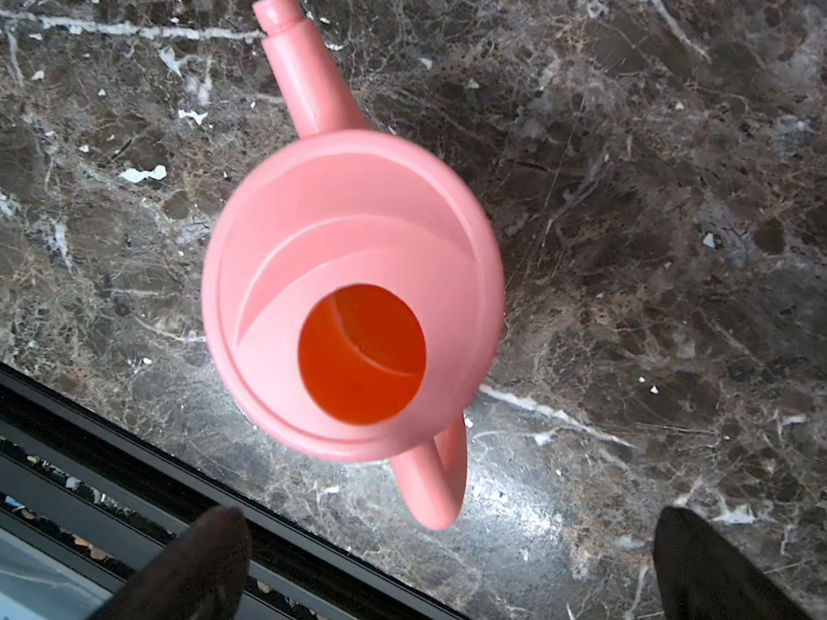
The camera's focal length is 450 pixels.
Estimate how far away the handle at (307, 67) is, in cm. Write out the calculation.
True size ≈ 2.1 cm
Edge pixels: (278, 84), (330, 55)
Size in pixels = √((330 − 278)² + (84 − 55)²) = 60 px
Distance from the camera = focal length × true size ÷ size in pixels = 450 × 2.1 ÷ 60 = 15.8 cm
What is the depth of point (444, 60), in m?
0.254
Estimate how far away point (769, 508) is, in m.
0.234
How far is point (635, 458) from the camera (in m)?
0.241
